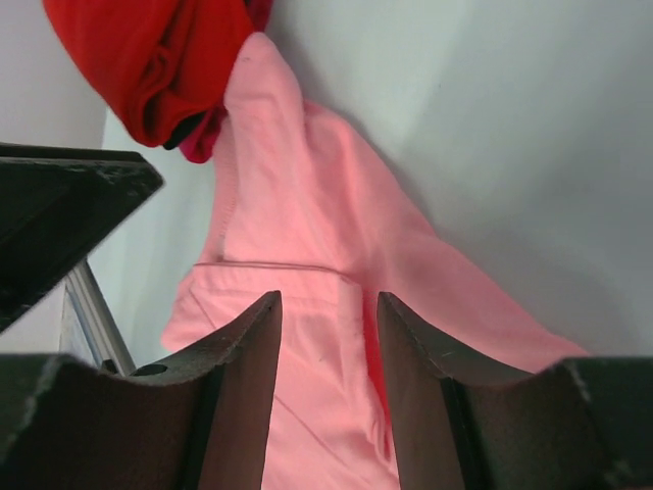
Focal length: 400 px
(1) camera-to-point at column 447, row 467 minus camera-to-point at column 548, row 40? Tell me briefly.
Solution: That's about -83 millimeters.
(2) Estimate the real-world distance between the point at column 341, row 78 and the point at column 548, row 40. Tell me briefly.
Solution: Approximately 105 millimeters.
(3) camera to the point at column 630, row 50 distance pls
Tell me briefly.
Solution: 127 millimeters, roughly.
